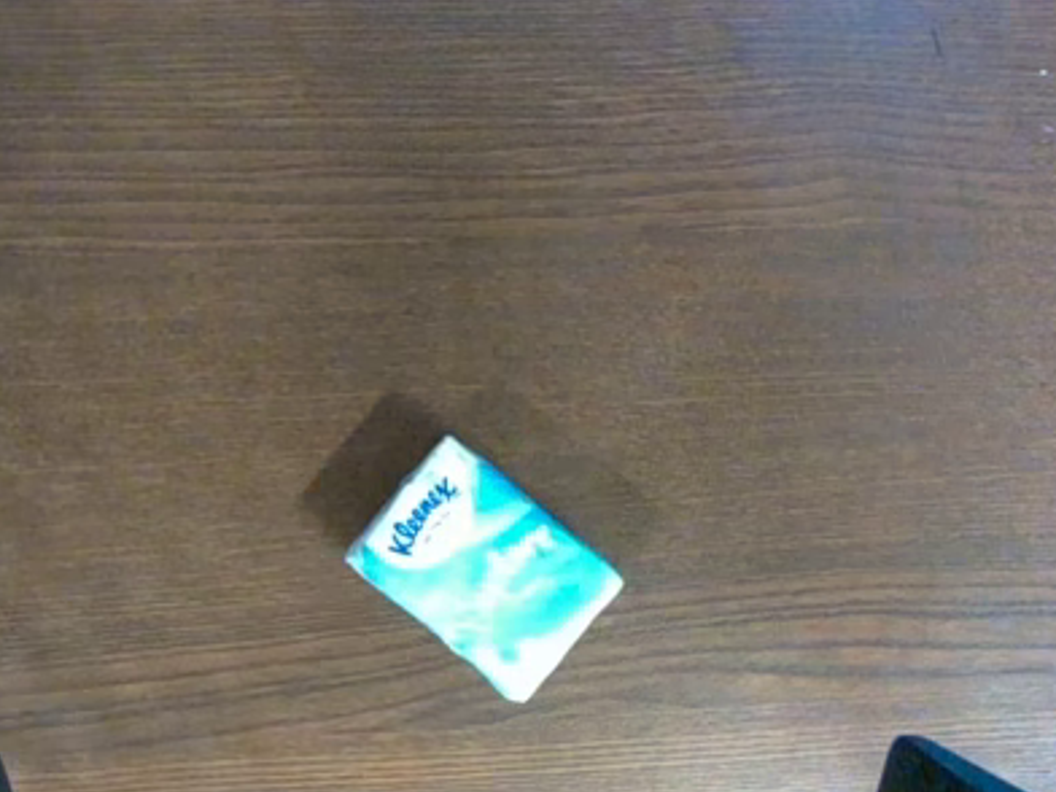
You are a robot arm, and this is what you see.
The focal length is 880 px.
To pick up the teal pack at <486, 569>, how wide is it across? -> About 0.051 m, judging by the image.
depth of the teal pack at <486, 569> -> Roughly 0.272 m from the viewpoint.
